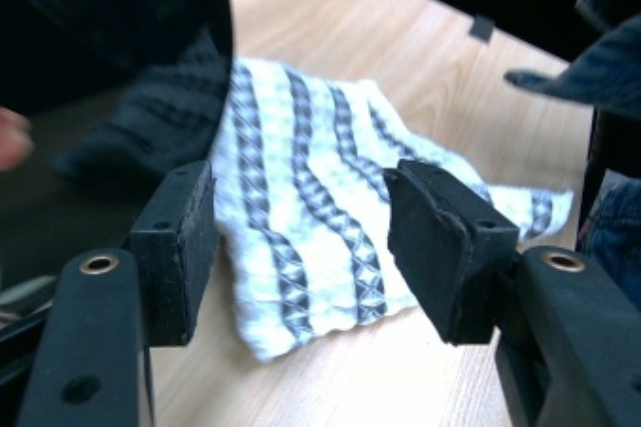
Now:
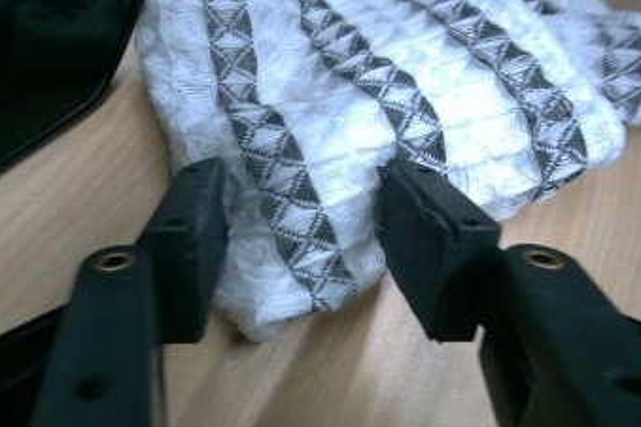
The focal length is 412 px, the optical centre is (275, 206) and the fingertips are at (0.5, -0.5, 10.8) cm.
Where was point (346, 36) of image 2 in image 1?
[321, 193]
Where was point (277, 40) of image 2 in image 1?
[281, 193]
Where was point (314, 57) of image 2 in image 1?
[302, 204]
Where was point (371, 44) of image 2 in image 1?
[335, 199]
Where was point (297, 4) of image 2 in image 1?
[292, 170]
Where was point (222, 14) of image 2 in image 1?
[251, 179]
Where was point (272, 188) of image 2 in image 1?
[285, 275]
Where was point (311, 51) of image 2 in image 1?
[299, 200]
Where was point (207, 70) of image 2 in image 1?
[241, 210]
